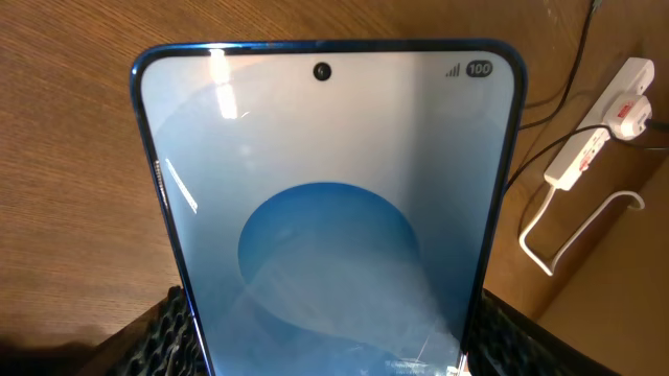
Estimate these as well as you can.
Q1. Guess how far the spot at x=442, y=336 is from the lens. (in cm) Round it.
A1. Somewhere near 9cm.

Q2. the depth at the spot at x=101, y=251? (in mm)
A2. 250mm from the camera.

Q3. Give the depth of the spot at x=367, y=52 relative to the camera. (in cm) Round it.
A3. Roughly 6cm from the viewpoint.

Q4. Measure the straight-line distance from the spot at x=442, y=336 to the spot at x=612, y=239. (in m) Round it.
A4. Just about 0.94m.

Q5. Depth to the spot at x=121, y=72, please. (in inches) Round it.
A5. It's about 8in away.

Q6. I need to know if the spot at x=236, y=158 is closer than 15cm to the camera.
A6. yes

